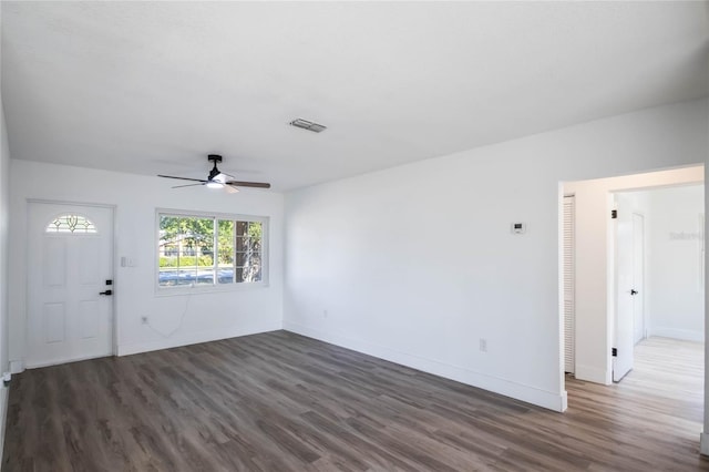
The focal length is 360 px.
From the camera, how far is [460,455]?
2.65 meters

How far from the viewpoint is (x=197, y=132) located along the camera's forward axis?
3449 mm

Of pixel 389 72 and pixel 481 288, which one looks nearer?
pixel 389 72

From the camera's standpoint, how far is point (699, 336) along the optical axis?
19.7 ft

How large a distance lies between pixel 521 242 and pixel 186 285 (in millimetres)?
5094

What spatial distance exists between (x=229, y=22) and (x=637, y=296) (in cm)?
706

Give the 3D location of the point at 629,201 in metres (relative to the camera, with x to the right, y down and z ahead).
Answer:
(3.69, -0.47, 4.78)

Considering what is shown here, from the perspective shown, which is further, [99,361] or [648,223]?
[648,223]

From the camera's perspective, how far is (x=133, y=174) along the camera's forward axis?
5305 millimetres

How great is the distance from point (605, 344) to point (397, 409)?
8.46 ft

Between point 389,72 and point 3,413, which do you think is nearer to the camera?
point 389,72

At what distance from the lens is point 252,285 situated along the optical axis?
6699 millimetres

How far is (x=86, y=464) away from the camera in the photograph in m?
2.56

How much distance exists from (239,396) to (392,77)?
339 centimetres

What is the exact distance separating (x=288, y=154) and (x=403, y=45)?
97.7 inches

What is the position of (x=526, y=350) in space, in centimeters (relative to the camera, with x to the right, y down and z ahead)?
(173, 115, 358)

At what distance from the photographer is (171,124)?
10.6 ft

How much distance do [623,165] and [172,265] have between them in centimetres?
602

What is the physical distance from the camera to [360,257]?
17.7 ft

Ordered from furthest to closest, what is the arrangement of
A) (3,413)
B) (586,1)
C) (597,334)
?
1. (597,334)
2. (3,413)
3. (586,1)

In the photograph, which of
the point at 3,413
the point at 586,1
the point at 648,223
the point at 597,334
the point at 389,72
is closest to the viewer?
the point at 586,1

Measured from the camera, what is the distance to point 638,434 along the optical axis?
2.93 m

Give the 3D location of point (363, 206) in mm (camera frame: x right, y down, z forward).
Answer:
(142, -443, 5375)
